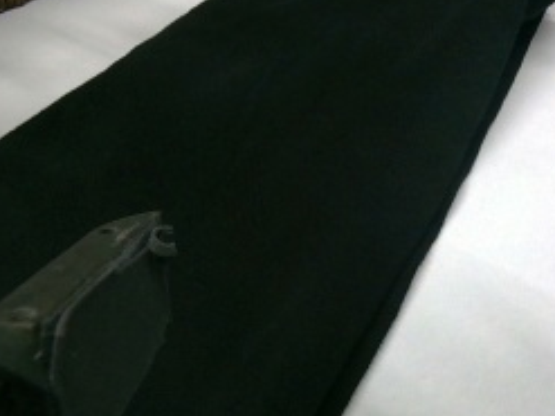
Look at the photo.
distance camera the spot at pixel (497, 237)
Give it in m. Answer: 0.173
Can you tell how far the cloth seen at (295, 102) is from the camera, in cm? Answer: 22.0
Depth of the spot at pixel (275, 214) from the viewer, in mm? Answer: 187
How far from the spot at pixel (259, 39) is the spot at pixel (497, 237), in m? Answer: 0.155
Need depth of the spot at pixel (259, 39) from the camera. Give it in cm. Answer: 25.2
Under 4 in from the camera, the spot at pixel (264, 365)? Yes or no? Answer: no
